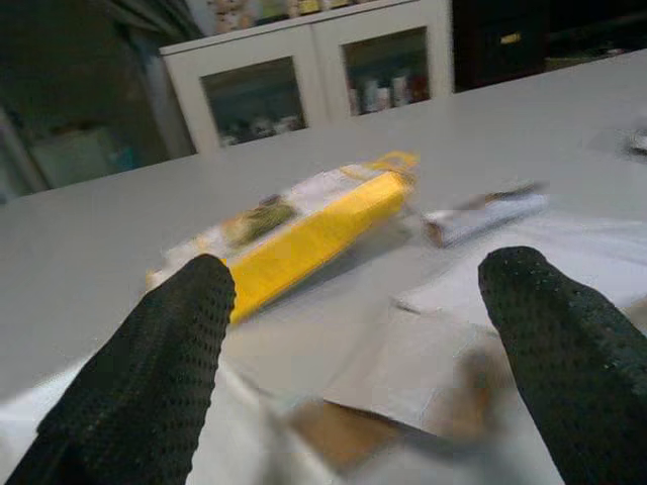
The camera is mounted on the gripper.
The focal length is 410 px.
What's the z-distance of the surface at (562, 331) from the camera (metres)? 0.071
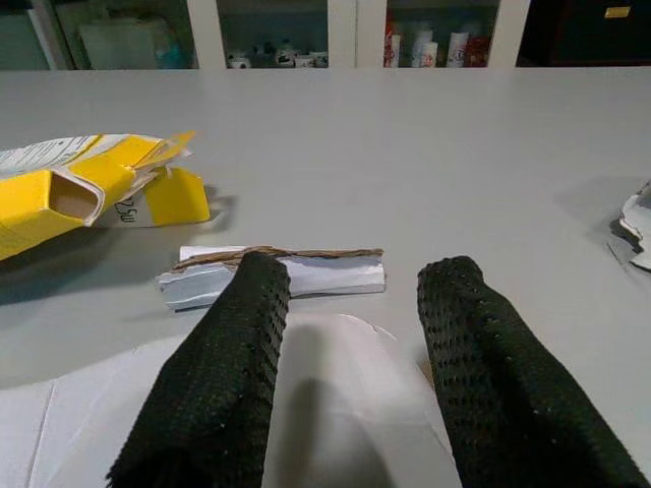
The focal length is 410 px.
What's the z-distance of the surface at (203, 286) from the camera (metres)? 0.179
